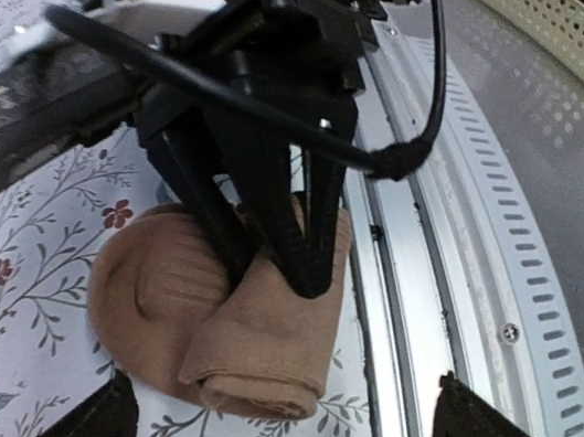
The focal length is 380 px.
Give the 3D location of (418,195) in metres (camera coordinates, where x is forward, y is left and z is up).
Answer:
(0.212, -0.074, 0.013)

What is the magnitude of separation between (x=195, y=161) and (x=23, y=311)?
116mm

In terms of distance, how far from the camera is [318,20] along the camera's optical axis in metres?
0.10

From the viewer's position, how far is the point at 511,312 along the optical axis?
172 mm

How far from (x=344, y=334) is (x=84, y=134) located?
132 mm

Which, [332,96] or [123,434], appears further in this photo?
[332,96]

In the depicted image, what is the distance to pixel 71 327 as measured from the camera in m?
0.15

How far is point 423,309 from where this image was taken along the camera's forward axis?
172 millimetres

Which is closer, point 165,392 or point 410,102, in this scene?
point 165,392

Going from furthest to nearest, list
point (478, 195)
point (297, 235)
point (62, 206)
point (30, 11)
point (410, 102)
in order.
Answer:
point (30, 11) > point (410, 102) > point (478, 195) > point (62, 206) > point (297, 235)

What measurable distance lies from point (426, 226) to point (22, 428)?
0.23 meters

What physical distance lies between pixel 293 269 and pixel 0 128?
0.10 metres

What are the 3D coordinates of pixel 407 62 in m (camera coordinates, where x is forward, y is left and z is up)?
(0.292, -0.099, 0.132)

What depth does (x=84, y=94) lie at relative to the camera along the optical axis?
8.0 centimetres

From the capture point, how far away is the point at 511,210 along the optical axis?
212 millimetres

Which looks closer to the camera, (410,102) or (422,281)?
(422,281)

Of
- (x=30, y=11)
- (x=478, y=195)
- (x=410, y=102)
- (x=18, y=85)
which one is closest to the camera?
(x=18, y=85)

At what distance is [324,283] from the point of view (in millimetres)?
137

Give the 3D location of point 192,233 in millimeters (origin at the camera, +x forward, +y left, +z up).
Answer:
(158, 43, -6)

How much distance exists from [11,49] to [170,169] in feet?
0.26

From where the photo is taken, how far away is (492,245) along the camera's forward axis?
0.20 m

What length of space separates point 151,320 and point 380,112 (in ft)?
0.65

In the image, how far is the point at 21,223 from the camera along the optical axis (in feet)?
0.57
